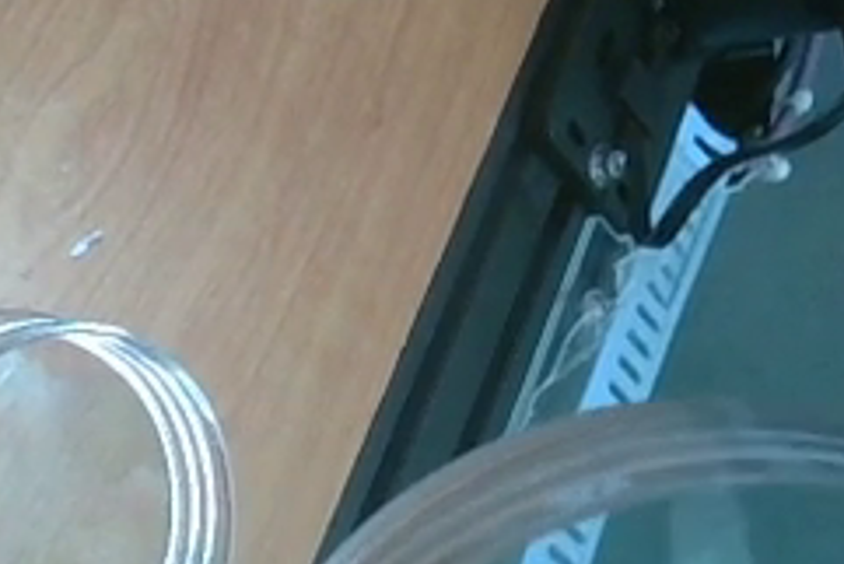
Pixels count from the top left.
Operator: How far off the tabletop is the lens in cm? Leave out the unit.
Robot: 28.1
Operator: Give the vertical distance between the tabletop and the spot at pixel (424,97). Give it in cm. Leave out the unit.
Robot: 0.0
